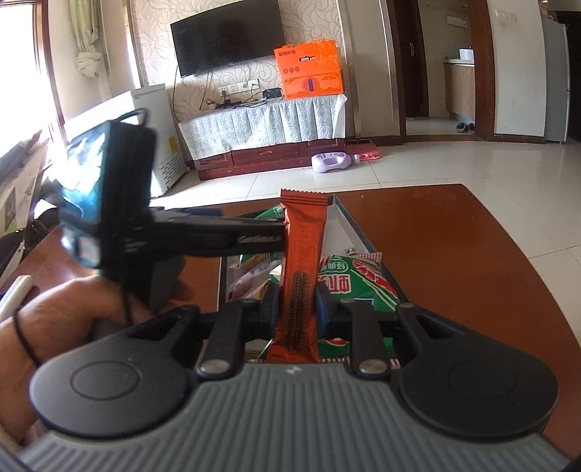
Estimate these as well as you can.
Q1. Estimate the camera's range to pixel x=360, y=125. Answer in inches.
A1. 85.2 in.

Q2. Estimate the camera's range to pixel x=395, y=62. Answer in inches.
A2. 71.7 in.

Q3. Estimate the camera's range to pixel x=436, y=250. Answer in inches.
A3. 12.9 in.

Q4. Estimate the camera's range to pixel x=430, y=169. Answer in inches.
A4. 65.6 in.

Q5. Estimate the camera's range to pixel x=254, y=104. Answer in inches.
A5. 73.2 in.

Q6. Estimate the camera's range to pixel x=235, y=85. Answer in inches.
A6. 81.9 in.

